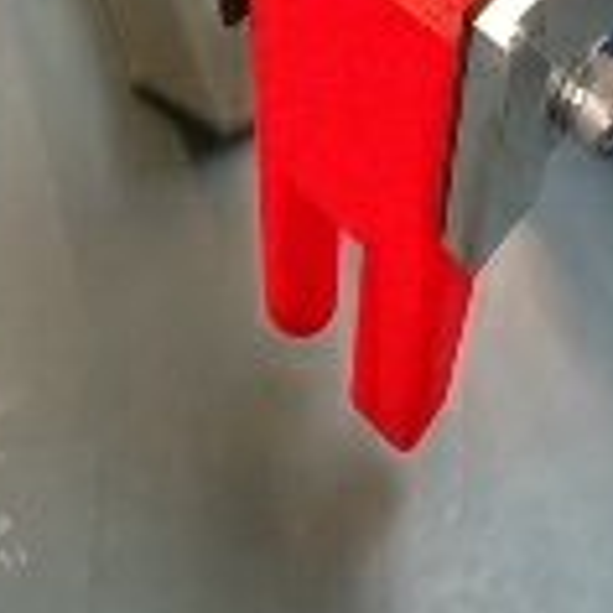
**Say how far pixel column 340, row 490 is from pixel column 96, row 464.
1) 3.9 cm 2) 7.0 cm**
2

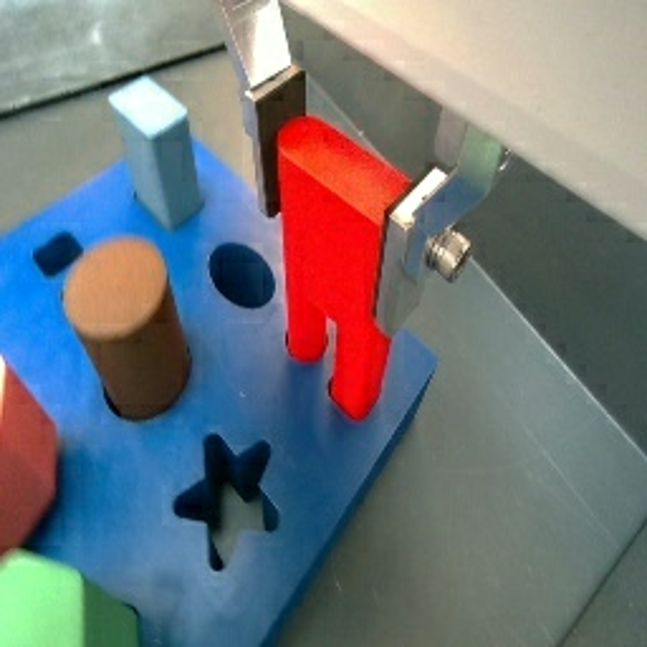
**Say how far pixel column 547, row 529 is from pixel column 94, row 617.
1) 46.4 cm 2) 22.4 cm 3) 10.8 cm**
2

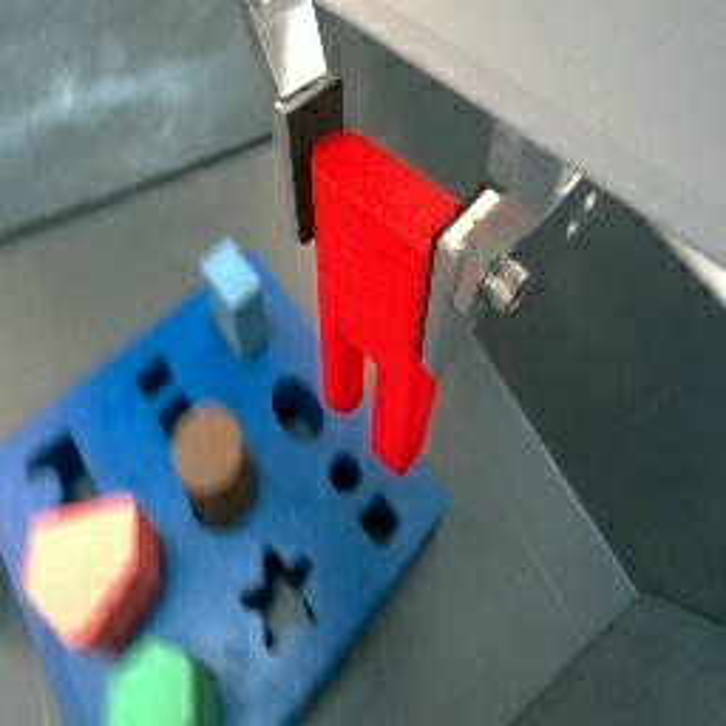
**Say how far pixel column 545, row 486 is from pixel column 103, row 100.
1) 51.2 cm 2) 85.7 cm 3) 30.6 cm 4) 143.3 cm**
1

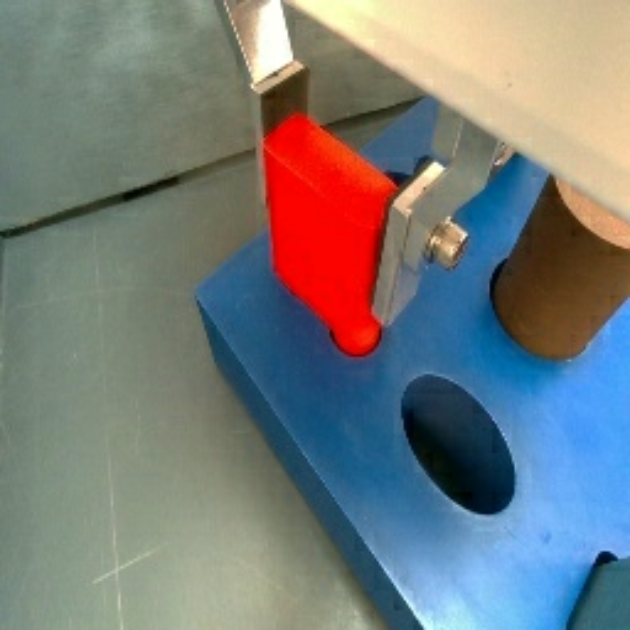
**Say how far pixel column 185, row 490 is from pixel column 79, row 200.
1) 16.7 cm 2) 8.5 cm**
1

